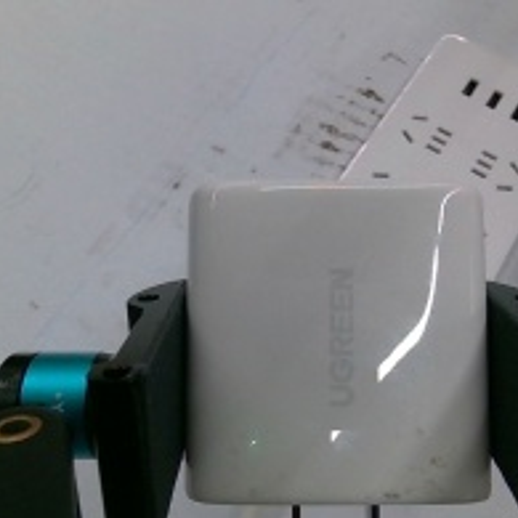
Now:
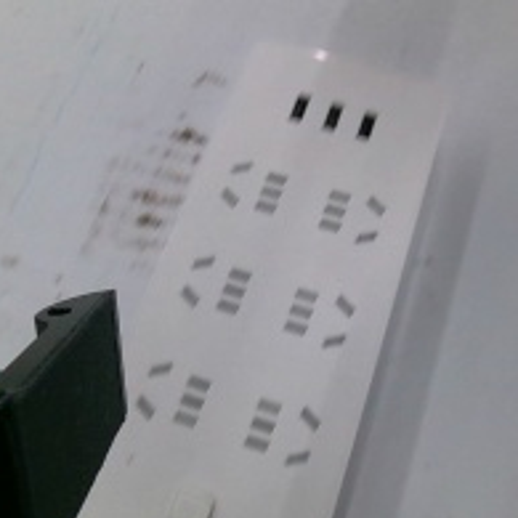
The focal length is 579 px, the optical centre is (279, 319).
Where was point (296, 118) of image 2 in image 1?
[465, 94]
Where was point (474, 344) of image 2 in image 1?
out of view
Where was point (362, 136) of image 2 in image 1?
[513, 119]
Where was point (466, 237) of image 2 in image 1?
out of view
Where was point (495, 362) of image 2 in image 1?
out of view
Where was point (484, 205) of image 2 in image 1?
out of view
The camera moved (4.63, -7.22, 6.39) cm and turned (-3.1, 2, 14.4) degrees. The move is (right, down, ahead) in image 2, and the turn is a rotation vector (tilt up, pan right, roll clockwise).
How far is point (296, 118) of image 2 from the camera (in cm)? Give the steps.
Match in image 1: (465, 94)
Lens distortion: small
Corrected for the turn = (465, 94) rotated by (3.1, -2, -14.4) degrees = (381, 22)
Parallax in y = 22 - 118 = -96 px
Pixels from centre = 22 - 319 = -297 px
Depth = (focal length * move down - pixels from centre * move ahead) / parallax = (579 * (-7.22) - (-297) * 6.39) / (-96) = (-4180.38 - (-1897.83)) / (-96) = -2282.55 / (-96) = 23.8 cm
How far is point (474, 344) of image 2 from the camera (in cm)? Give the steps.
Match in image 1: out of view, so can't triangulate
Depth ≈ 23.0 cm
